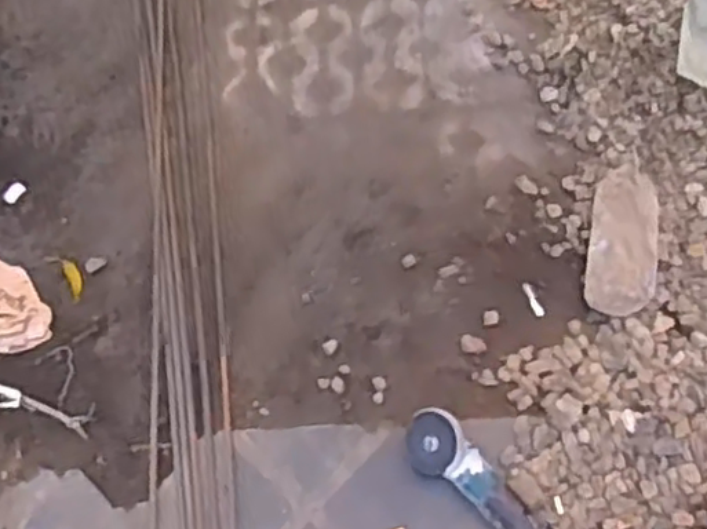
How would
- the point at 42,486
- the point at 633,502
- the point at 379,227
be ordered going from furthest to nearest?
the point at 379,227 → the point at 42,486 → the point at 633,502

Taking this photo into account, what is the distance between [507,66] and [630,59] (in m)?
0.245

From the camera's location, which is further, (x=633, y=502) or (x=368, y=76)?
(x=368, y=76)

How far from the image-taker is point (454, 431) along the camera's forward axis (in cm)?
141.8

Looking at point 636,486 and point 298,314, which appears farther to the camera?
point 298,314

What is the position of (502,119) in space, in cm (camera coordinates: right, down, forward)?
(30.1, -29.3, 177.0)

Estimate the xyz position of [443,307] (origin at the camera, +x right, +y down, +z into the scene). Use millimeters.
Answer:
(166, 81, 1617)

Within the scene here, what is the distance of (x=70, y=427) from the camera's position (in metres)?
1.580

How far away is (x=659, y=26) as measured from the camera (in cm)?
163.5

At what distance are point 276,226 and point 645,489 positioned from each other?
2.747 feet

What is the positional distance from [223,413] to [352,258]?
380 millimetres

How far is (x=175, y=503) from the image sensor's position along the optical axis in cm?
149.8

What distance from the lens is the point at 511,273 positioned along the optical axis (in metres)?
1.619

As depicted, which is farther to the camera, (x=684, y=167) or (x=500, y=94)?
(x=500, y=94)

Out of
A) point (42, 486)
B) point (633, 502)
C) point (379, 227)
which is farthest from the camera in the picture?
point (379, 227)

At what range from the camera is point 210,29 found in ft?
6.372

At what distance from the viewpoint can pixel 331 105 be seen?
5.990ft

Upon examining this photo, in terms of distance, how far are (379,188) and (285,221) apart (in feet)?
0.640

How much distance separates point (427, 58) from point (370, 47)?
0.420 feet

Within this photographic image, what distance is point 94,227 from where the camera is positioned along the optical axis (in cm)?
178.6

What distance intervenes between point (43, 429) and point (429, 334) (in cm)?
71.3

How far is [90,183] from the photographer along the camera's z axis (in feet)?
6.019

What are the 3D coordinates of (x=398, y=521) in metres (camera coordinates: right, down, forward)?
(0.075, 0.422, 1.418)
